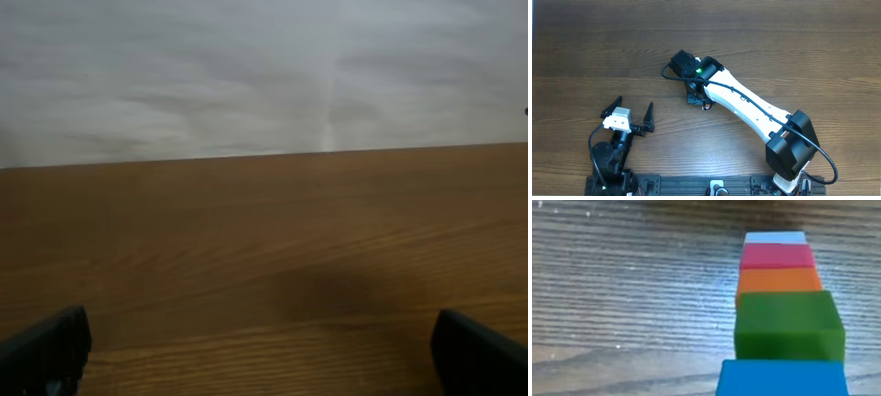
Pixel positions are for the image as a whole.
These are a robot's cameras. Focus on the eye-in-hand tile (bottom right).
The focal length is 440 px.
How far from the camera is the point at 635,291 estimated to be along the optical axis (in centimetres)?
21.6

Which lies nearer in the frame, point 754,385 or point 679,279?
point 754,385

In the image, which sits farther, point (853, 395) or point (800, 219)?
point (853, 395)

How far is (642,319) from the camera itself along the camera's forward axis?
0.723ft

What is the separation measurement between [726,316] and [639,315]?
0.04 m

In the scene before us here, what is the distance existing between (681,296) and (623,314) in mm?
30

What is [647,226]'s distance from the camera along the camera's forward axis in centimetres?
20.4

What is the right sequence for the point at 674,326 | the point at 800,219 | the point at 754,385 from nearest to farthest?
1. the point at 754,385
2. the point at 800,219
3. the point at 674,326

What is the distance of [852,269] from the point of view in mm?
197

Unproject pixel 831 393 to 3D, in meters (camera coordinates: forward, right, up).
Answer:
(0.083, 0.024, -0.019)

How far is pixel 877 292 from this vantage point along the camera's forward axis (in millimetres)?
199

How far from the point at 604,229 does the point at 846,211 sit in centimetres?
10.8

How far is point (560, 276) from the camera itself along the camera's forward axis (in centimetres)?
21.8

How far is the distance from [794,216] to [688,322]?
7.1 cm

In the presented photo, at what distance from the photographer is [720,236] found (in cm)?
20.0

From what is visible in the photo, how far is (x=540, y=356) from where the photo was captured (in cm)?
23.5

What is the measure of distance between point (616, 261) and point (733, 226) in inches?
2.21

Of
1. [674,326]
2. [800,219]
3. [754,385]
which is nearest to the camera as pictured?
[754,385]

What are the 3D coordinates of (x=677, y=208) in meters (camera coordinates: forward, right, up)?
(0.199, -0.012, 0.039)

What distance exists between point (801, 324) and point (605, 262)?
0.13 meters

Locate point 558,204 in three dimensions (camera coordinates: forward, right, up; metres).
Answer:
(0.206, -0.063, 0.041)

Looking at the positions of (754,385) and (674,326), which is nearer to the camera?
(754,385)

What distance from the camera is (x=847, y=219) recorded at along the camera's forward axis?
18.9cm
